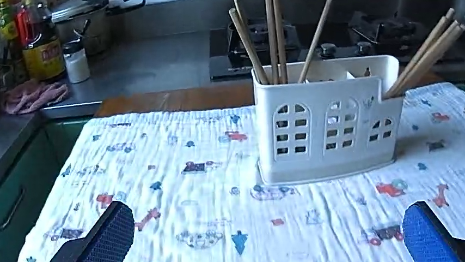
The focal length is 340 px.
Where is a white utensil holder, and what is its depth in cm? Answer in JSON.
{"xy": [333, 125], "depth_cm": 40.2}
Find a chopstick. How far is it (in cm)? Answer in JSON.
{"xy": [233, 14], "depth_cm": 30.9}
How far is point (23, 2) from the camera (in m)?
0.730
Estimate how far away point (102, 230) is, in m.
0.087
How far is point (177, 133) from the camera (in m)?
0.555
